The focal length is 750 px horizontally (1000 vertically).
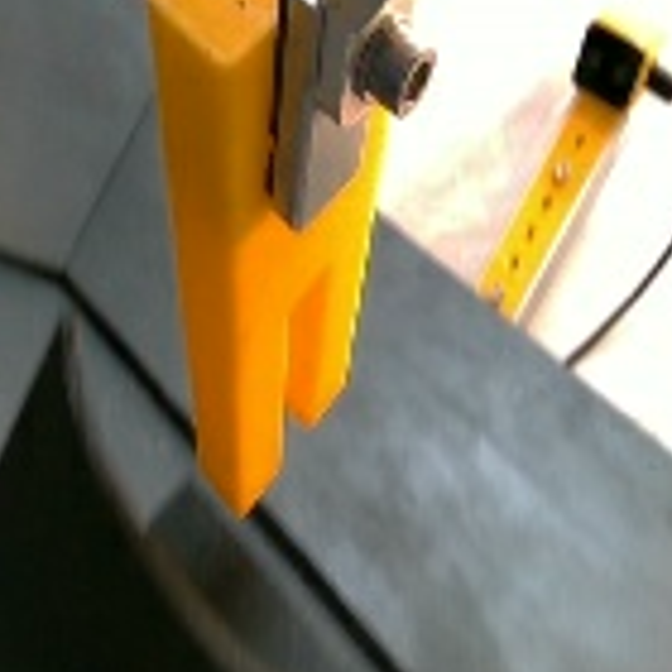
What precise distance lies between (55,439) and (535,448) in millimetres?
329

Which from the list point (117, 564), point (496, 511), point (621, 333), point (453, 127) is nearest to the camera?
point (117, 564)

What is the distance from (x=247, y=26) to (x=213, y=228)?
0.036m

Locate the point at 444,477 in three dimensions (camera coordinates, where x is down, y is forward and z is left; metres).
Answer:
(0.058, 0.436, -0.058)

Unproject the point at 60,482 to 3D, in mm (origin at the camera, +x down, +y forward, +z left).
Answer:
(28, 182, 69)

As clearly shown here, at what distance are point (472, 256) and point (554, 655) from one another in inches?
11.07

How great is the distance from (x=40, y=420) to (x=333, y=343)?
0.086 metres

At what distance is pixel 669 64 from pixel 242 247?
0.530m

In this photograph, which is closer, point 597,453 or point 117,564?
point 117,564

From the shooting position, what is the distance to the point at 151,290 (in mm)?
480

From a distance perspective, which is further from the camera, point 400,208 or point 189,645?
point 400,208

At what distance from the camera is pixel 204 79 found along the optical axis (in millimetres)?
123

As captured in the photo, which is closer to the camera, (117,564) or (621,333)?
(117,564)

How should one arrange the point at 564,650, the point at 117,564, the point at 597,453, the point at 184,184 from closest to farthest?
1. the point at 184,184
2. the point at 117,564
3. the point at 564,650
4. the point at 597,453

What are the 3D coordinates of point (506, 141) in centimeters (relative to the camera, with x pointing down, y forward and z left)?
(-11.5, 61.4, -13.2)

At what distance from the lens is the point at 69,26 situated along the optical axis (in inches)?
19.70

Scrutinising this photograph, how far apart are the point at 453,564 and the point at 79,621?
0.867 feet

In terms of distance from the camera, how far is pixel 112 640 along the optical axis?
0.567 ft

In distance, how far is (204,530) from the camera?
275mm

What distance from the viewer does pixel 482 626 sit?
393 mm

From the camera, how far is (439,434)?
0.451 meters

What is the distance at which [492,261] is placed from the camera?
1.901 ft

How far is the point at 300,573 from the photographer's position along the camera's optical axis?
15.89 inches
